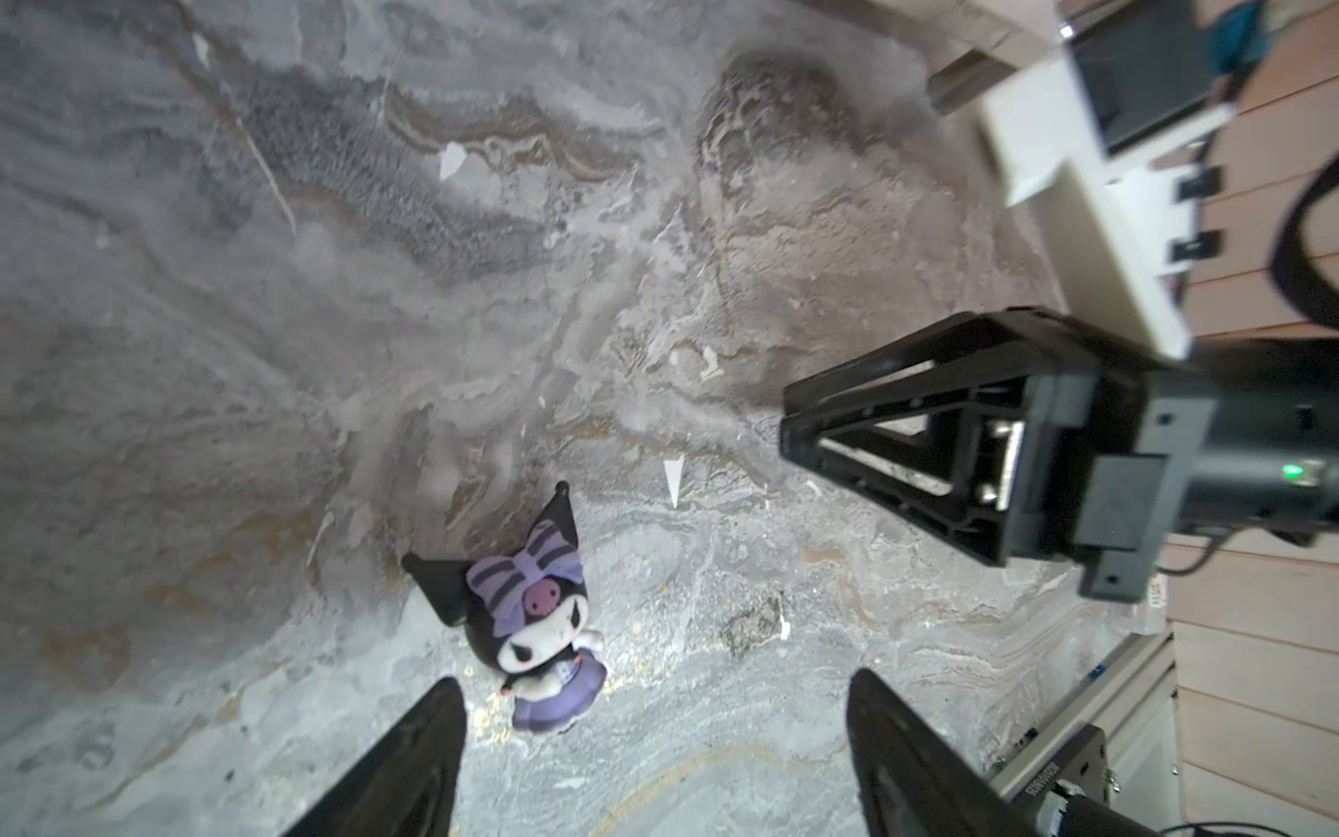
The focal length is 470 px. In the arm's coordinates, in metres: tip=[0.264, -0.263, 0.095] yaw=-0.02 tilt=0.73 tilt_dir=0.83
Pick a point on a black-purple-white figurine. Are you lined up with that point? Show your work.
Black-purple-white figurine: pixel (518, 602)
Spot straight below the gripper: (577, 624)
Offset right in the image: about -0.016 m
Offset up in the image: about 0.008 m
Image right, in the arm's axes = (cos(yaw), sin(yaw)) = (cos(-0.02), sin(-0.02)) = (1.000, -0.020)
Image up, in the arm's axes = (-sin(yaw), cos(yaw)) = (0.020, 1.000)
Move = offset right * image right + offset up * image up = -0.016 * (1.000, -0.020) + 0.008 * (0.020, 1.000) = (-0.016, 0.008) m
Goal = tip + move = (0.264, -0.263) + (-0.016, 0.008) = (0.248, -0.255) m
Distance to move = sqrt((-0.016)^2 + 0.008^2) = 0.018 m
Lined up (within 0.02 m)? 0.018 < 0.02, so yes
